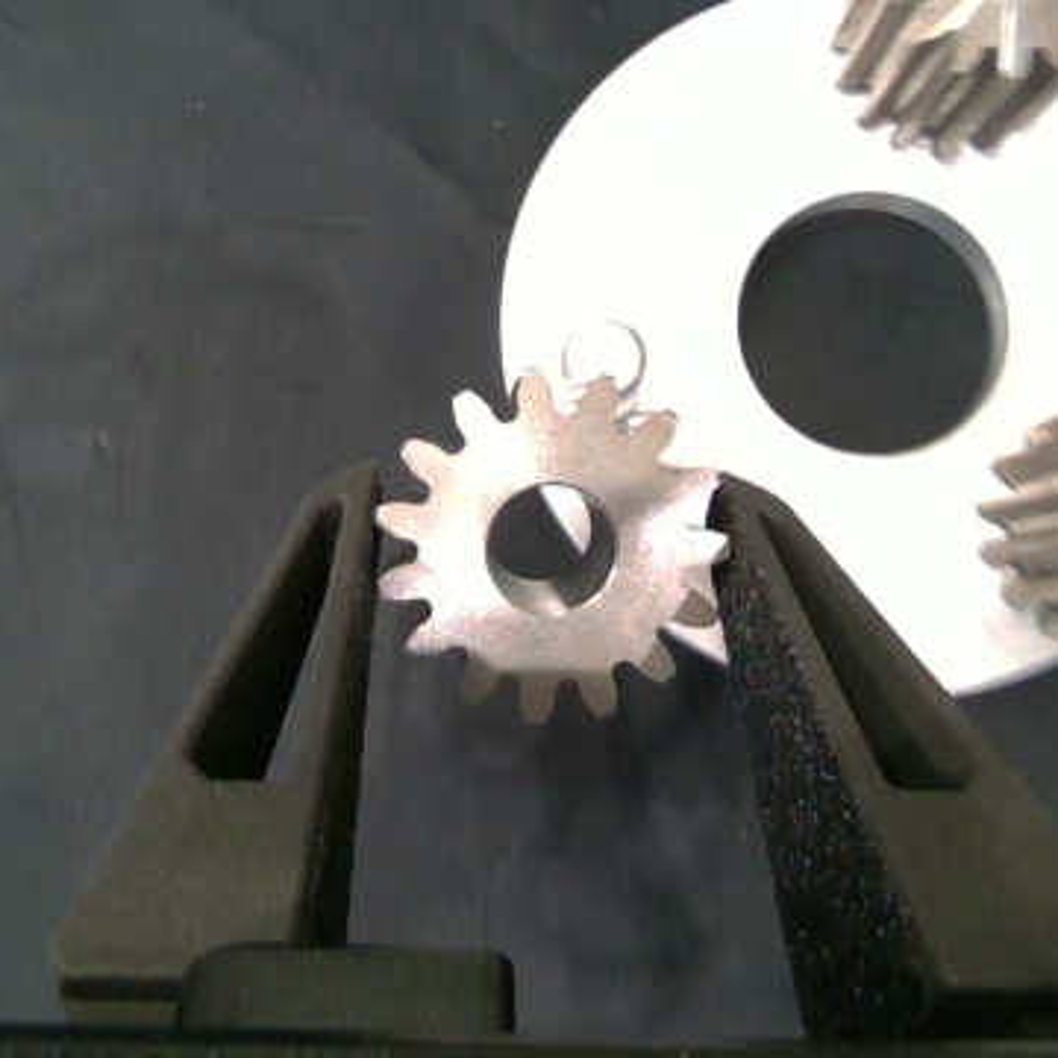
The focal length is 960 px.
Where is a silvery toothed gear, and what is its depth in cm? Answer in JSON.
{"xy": [545, 633], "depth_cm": 10.8}
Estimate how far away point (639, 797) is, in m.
0.18
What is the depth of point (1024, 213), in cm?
17.4
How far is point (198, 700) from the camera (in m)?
0.08
